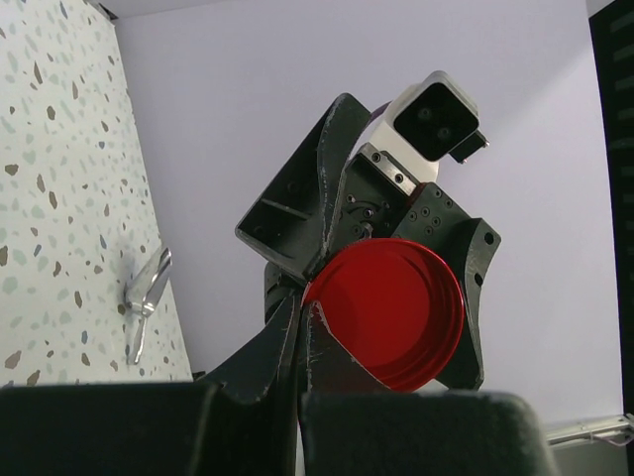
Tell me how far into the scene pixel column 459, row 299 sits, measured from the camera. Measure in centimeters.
roughly 15 cm
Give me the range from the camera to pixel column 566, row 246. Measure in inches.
roughly 32 in
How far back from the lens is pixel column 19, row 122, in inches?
roughly 16 in
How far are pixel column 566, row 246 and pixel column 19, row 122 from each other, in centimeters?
roughly 95 cm
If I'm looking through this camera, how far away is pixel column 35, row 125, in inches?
roughly 17 in
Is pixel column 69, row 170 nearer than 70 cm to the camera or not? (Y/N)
Y
